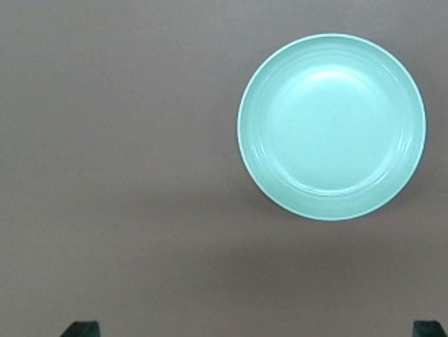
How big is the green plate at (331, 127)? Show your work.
True size ≈ 19.6 cm
Opposite edges: (265, 193), (397, 61)
Apparent size = sqrt((397 - 265)^2 + (193 - 61)^2) = 187 px
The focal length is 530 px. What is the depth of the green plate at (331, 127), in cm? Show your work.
Depth = focal length * true size / apparent size = 530 * 19.6 / 187 = 55.6 cm
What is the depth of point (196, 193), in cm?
58.9
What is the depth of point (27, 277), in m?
0.604
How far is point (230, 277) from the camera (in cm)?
60.0
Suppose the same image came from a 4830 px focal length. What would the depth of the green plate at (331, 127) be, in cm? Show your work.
Depth = focal length * true size / apparent size = 4830 * 19.6 / 187 = 506.2 cm
